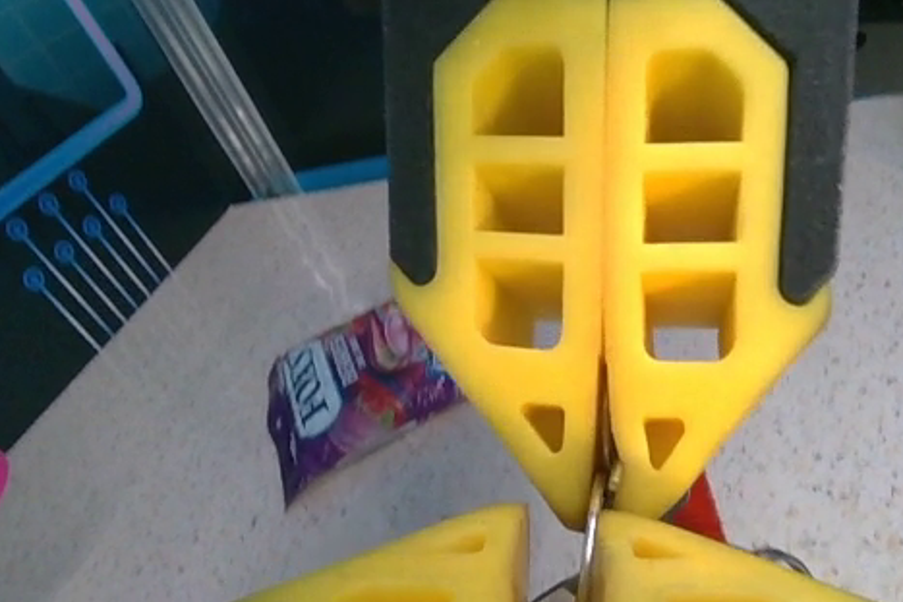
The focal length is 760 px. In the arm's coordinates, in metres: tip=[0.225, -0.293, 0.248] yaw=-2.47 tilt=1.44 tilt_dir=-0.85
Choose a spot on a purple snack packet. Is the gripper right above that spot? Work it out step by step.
Purple snack packet: at (347, 397)
Going straight down, the gripper lands at: (559, 546)
Gap right in the picture ≈ -0.203 m
Gap up in the picture ≈ 0.275 m
Picture right, in the arm's axes = (cos(yaw), sin(yaw)) = (cos(-2.47), sin(-2.47)) = (-0.783, -0.622)
Picture up, in the arm's axes = (-sin(yaw), cos(yaw)) = (0.622, -0.783)
Move = gap right × picture right + gap up × picture up = -0.203 × (-0.783, -0.622) + 0.275 × (0.622, -0.783) = (0.330, -0.089) m
Target = tip + move = (0.225, -0.293) + (0.330, -0.089) = (0.555, -0.382) m
Distance to move = √(0.330² + (-0.089)²) = 0.342 m
Lined up (within 0.02 m)? 0.342 ≥ 0.02, so no
